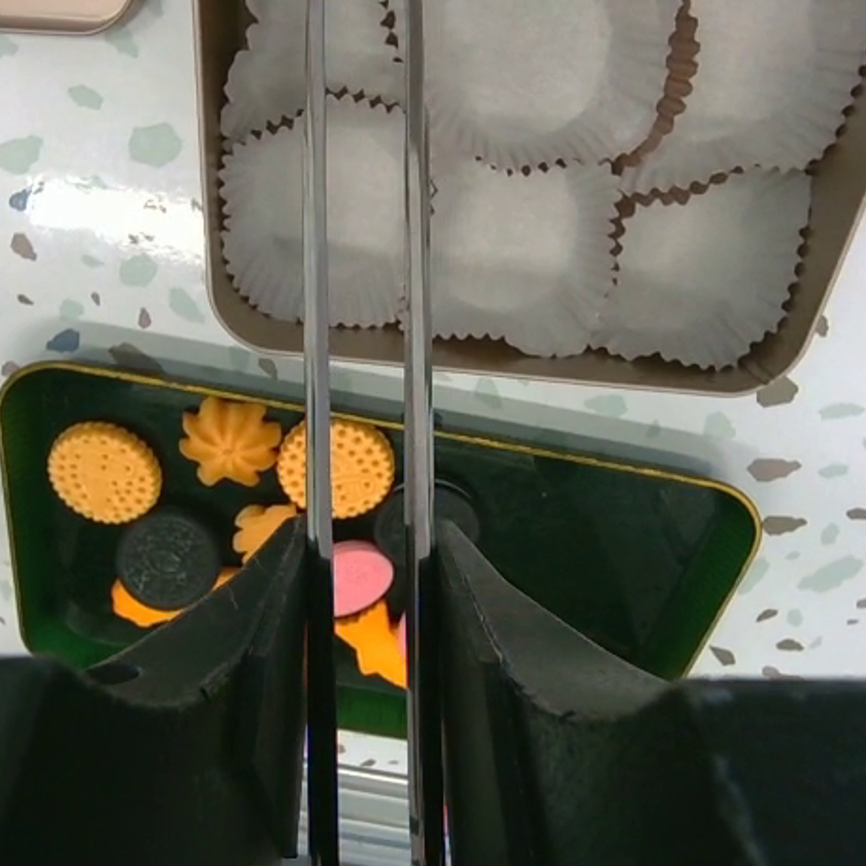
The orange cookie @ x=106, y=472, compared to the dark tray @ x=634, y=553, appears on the left side in the image.
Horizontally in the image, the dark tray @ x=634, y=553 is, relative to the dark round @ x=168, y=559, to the right.
